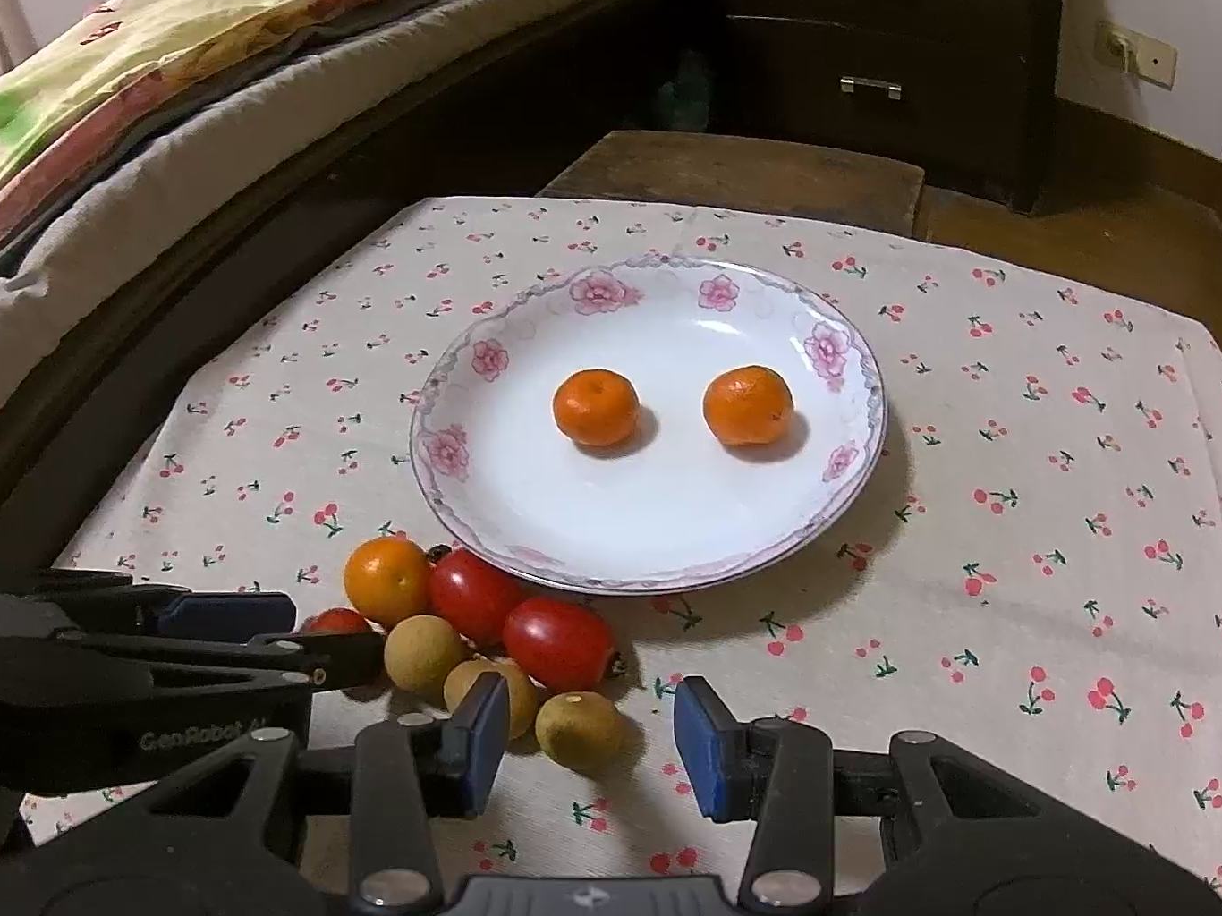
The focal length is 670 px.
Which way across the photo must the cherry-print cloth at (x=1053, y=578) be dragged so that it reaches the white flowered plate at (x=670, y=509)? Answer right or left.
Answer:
left
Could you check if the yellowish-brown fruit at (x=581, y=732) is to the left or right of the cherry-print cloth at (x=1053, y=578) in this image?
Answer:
left
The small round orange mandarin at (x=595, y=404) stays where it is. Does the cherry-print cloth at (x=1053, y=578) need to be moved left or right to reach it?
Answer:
left
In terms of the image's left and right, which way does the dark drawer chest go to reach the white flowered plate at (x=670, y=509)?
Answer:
left
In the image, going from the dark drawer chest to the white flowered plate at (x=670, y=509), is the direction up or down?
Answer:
down
